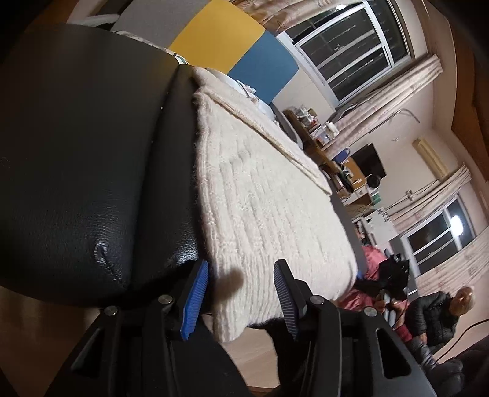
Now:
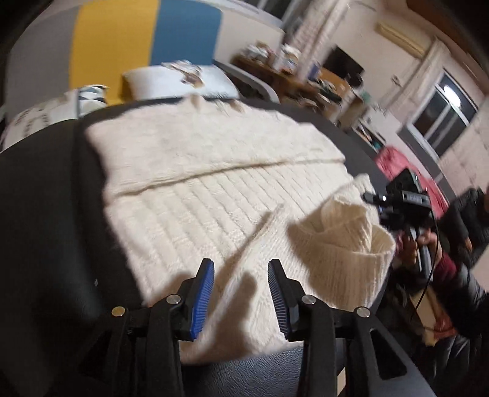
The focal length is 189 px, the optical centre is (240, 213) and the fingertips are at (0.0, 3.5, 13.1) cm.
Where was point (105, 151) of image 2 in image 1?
[206, 78]
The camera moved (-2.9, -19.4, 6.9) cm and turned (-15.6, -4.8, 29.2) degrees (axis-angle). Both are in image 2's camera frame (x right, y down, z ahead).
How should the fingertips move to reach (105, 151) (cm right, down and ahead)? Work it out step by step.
In image 1: (206, 78)
Lens distortion: too large to triangulate
Depth by eye ≈ 15.0 cm
Right of the camera ≈ -13.8 cm
Down from the camera ≈ -6.3 cm
Offset = (right, down, depth) − fingertips = (-13.8, -6.3, 15.0) − (0.0, 3.5, 13.1) = (-13.8, -9.8, 1.9) cm
Between the fingers? no
